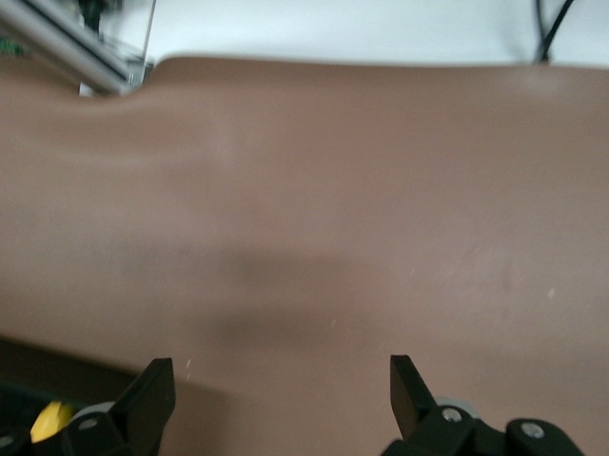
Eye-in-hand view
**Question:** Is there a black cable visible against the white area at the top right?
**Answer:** Yes, a thin black cable shows against the white background there.

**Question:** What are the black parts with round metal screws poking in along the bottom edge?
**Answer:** They look like the gripper's own fingers or jaws.

**Question:** Could you tell me how far apart the point at (32,402) and the spot at (48,422) really are (cm)? Roughly is fine. Write numbers in words.
**Answer:** six centimetres

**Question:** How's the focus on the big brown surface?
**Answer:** It's soft and a bit blurry, with little fine detail visible.

